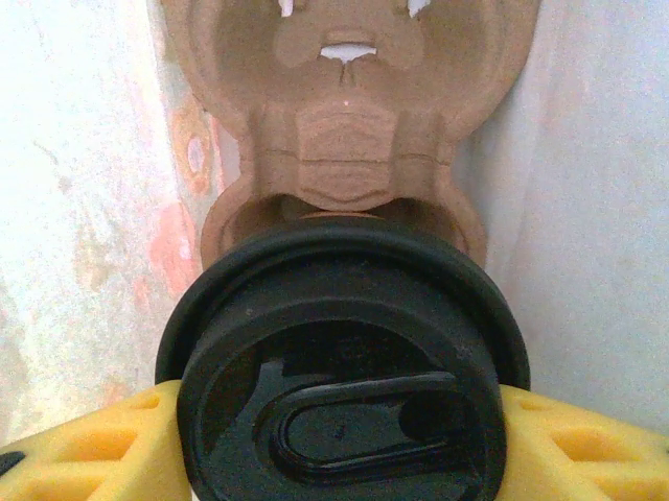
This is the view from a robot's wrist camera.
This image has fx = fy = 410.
the depth at the point at <608, 448> in metres? Answer: 0.069
So how far away from us is the point at <445, 466> in this picture in metres? Answer: 0.085
Camera-to-point at <419, 299> range in metres? Answer: 0.079
So how far away from us is the point at <305, 256> in this picture in metres? Answer: 0.085
Compute the depth of the point at <448, 347> in camera coordinates. (in metres) Answer: 0.076
Distance of the point at <487, 294> from the lens in metres? Answer: 0.088
